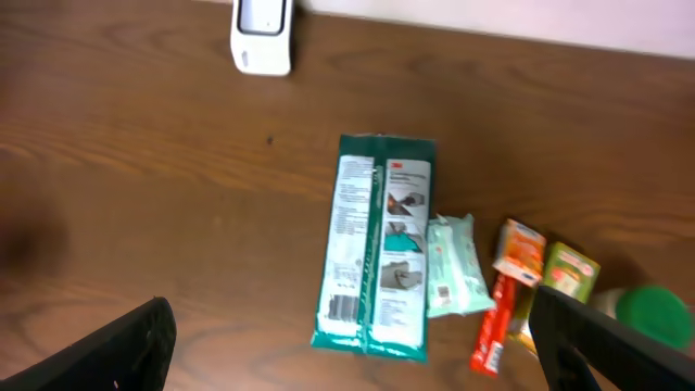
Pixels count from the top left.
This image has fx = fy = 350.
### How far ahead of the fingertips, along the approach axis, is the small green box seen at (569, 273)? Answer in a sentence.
Along where the gripper points, the separation between its tips and the small green box seen at (569, 273) is 28.3cm.

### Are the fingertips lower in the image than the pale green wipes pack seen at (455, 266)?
Yes.

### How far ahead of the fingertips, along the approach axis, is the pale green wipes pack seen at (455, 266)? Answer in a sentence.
Along where the gripper points, the separation between its tips and the pale green wipes pack seen at (455, 266) is 30.0cm.

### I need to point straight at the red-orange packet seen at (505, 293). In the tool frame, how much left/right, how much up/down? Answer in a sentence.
The in-plane displacement from the gripper axis to the red-orange packet seen at (505, 293) amounts to 20.2cm right and 22.7cm down.

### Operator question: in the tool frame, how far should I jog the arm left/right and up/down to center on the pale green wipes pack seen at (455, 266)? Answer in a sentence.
To line the gripper up with the pale green wipes pack seen at (455, 266) in its own frame, it should move 14.0cm right and 20.0cm down.

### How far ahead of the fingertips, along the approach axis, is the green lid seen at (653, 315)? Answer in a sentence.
Along where the gripper points, the separation between its tips and the green lid seen at (653, 315) is 21.3cm.

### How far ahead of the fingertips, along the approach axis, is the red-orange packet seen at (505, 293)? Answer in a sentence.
Along where the gripper points, the separation between its tips and the red-orange packet seen at (505, 293) is 28.0cm.

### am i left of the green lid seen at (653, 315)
yes

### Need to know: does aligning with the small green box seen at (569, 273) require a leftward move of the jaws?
no

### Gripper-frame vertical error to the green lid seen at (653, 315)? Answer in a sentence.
The TCP, moving up or down in gripper coordinates to center on the green lid seen at (653, 315), needs to go 19.9cm down.

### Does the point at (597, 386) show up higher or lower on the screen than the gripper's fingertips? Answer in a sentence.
In the image, the point at (597, 386) appears lower than the gripper's fingertips.

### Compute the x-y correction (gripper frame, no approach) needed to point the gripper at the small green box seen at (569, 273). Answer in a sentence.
To line the gripper up with the small green box seen at (569, 273) in its own frame, it should move 27.6cm right and 19.7cm down.

